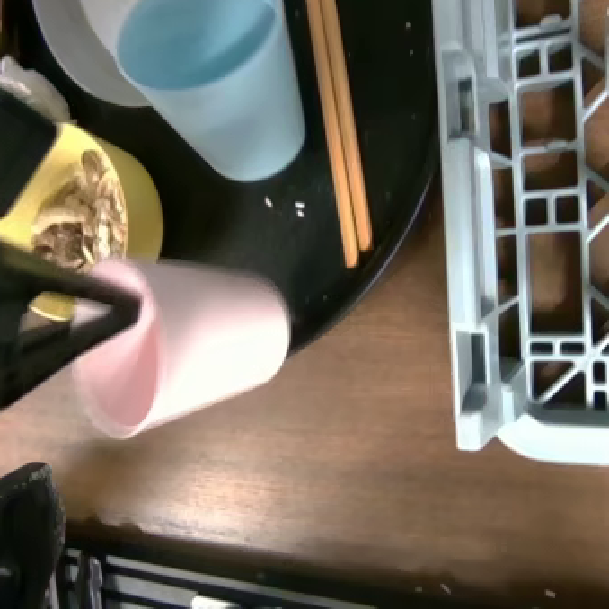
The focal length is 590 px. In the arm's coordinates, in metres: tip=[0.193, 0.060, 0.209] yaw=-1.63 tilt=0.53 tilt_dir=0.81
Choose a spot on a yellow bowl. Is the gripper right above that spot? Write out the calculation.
Yellow bowl: at (142, 202)
Going straight down, the gripper lands at: (481, 349)
Gap right in the image ≈ -0.216 m
Gap up in the image ≈ 0.058 m
Image right, in the arm's axes = (cos(yaw), sin(yaw)) = (cos(-1.63), sin(-1.63)) = (-0.059, -0.998)
Image up, in the arm's axes = (-sin(yaw), cos(yaw)) = (0.998, -0.059)
Move = gap right × image right + gap up × image up = -0.216 × (-0.059, -0.998) + 0.058 × (0.998, -0.059) = (0.071, 0.212) m
Goal = tip + move = (0.193, 0.060) + (0.071, 0.212) = (0.264, 0.272) m
Length of the move = √(0.071² + 0.212²) = 0.224 m
Lined up (within 0.02 m)? 0.224 ≥ 0.02, so no
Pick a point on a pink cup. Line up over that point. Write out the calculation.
Pink cup: at (202, 349)
Going straight down, the gripper lands at: (481, 349)
Gap right in the image ≈ -0.126 m
Gap up in the image ≈ -0.013 m
Image right, in the arm's axes = (cos(yaw), sin(yaw)) = (cos(-1.63), sin(-1.63)) = (-0.059, -0.998)
Image up, in the arm's axes = (-sin(yaw), cos(yaw)) = (0.998, -0.059)
Move = gap right × image right + gap up × image up = -0.126 × (-0.059, -0.998) + (-0.013) × (0.998, -0.059) = (-0.006, 0.127) m
Goal = tip + move = (0.193, 0.060) + (-0.006, 0.127) = (0.187, 0.187) m
Length of the move = √((-0.006)² + 0.127²) = 0.127 m
Lined up before moving (within 0.02 m)? 0.127 ≥ 0.02, so no
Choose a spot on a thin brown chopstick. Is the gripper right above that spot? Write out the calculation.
Thin brown chopstick: at (326, 79)
Going straight down, the gripper lands at: (481, 349)
Gap right in the image ≈ -0.101 m
Gap up in the image ≈ 0.123 m
Image right, in the arm's axes = (cos(yaw), sin(yaw)) = (cos(-1.63), sin(-1.63)) = (-0.059, -0.998)
Image up, in the arm's axes = (-sin(yaw), cos(yaw)) = (0.998, -0.059)
Move = gap right × image right + gap up × image up = -0.101 × (-0.059, -0.998) + 0.123 × (0.998, -0.059) = (0.129, 0.094) m
Goal = tip + move = (0.193, 0.060) + (0.129, 0.094) = (0.322, 0.154) m
Length of the move = √(0.129² + 0.094²) = 0.160 m
Lined up (within 0.02 m)? 0.160 ≥ 0.02, so no
